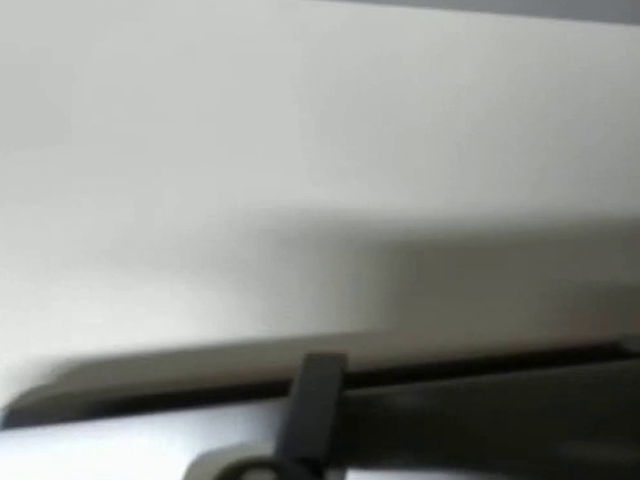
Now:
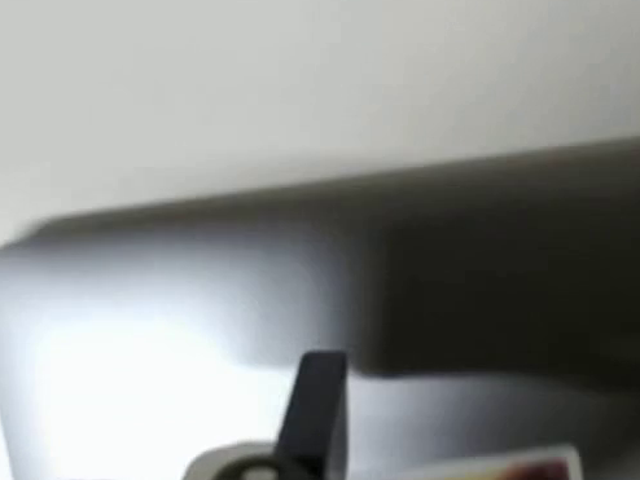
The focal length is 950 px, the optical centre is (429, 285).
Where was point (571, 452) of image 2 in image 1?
out of view
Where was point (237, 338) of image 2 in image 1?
out of view
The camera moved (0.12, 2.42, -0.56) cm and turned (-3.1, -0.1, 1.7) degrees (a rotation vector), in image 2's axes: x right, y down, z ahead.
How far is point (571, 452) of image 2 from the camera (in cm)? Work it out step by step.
Same point in image 1: out of view, so can't triangulate
Estimated depth ≈ 19.5 cm
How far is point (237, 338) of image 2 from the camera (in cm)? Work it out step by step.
Same point in image 1: out of view, so can't triangulate
Estimated depth ≈ 19.2 cm
